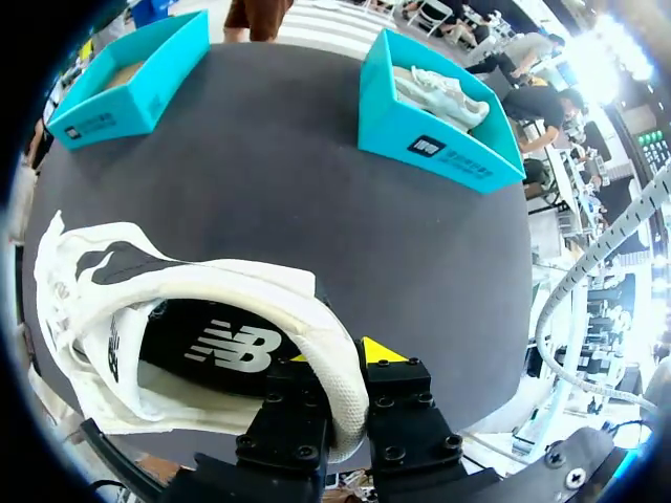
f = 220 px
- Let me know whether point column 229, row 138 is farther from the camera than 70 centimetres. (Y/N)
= N.
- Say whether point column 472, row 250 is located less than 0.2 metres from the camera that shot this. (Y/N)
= N.
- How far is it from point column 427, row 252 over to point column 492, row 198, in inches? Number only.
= 12.2
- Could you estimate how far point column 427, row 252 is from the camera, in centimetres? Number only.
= 39.9
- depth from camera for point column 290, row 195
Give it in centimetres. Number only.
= 32.1
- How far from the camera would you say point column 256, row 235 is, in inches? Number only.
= 11.7
